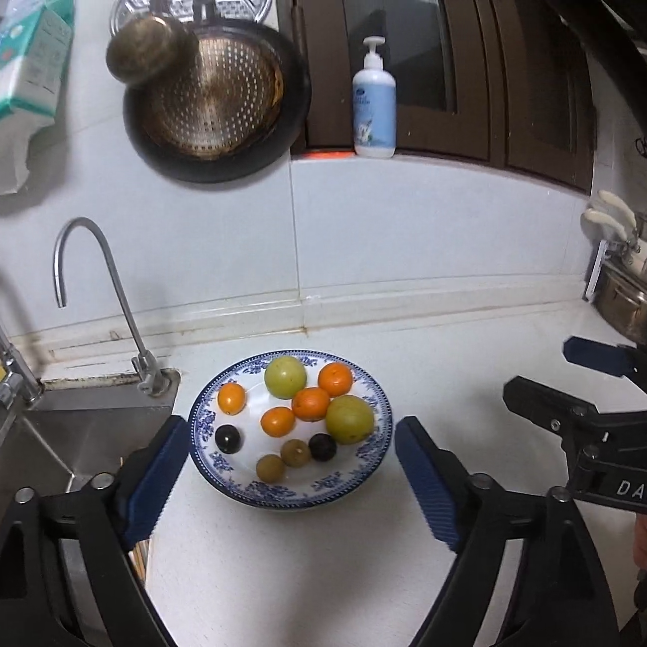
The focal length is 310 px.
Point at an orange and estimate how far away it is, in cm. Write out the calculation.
Location: (335, 378)
Endpoints: (323, 367), (349, 390)
Size in pixels = sqrt((349 - 323)^2 + (390 - 367)^2) = 35 px
Actual size: about 4.0 cm
Distance = focal length * actual size / size in pixels = 310 * 4.0 / 35 = 35.4 cm
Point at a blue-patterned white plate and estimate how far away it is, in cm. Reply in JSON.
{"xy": [316, 484], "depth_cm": 25.4}
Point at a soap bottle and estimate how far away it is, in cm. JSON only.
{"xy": [374, 84], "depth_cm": 28.6}
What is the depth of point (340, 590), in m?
0.17
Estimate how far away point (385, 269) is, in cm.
44.4
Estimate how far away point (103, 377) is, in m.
0.42
